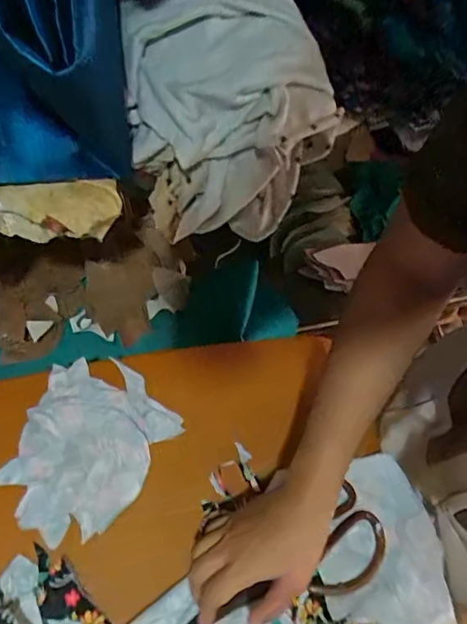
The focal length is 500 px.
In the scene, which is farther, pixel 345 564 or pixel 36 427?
pixel 36 427

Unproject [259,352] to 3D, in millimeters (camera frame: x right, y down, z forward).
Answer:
(28, 45, 546)

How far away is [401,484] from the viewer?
502mm

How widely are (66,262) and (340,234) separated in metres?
0.390

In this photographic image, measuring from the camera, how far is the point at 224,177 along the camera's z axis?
470 millimetres

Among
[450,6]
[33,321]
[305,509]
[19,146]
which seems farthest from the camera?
[33,321]

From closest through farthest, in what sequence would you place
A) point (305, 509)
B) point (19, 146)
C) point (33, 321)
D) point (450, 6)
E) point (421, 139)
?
point (305, 509) < point (19, 146) < point (450, 6) < point (421, 139) < point (33, 321)

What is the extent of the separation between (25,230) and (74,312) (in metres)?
0.243

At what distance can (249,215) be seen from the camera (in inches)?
20.36

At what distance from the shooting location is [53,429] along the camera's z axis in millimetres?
492

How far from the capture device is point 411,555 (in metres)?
0.442

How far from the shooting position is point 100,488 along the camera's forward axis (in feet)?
1.540

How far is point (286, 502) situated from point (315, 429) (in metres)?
0.062

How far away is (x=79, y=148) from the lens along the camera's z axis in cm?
42.7

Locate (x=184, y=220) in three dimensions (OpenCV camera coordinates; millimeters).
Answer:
(-48, -87, 492)

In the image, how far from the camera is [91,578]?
1.413 feet

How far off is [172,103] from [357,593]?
443 millimetres

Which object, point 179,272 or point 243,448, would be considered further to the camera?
point 179,272

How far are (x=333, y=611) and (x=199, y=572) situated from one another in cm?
12.7

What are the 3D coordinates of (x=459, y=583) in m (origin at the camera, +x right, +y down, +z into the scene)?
(0.229, 0.276, 0.493)

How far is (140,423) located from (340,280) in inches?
13.45

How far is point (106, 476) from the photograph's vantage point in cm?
47.6
